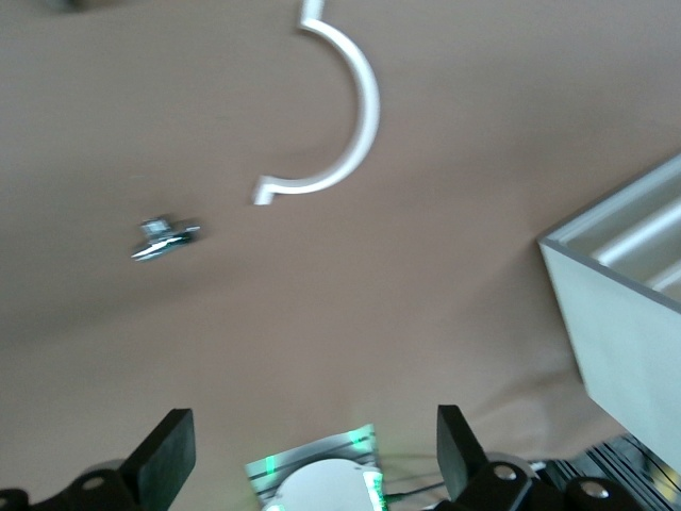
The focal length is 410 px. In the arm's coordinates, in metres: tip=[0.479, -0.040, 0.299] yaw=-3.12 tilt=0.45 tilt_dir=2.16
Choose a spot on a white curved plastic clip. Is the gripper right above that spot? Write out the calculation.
White curved plastic clip: at (270, 185)
Spot straight below the gripper: (258, 196)
Error right in the picture ≈ 0.013 m
Error up in the picture ≈ 0.010 m
Picture right, in the arm's axes = (cos(yaw), sin(yaw)) = (cos(-3.12), sin(-3.12)) = (-1.000, -0.022)
Picture up, in the arm's axes = (-sin(yaw), cos(yaw)) = (0.022, -1.000)
Move = error right × picture right + error up × picture up = 0.013 × (-1.000, -0.022) + 0.010 × (0.022, -1.000) = (-0.013, -0.010) m
Goal = tip + move = (0.479, -0.040) + (-0.013, -0.010) = (0.466, -0.050) m
Length of the move = √((-0.013)² + (-0.010)²) = 0.016 m
Lined up (within 0.02 m)? 0.016 < 0.02, so yes
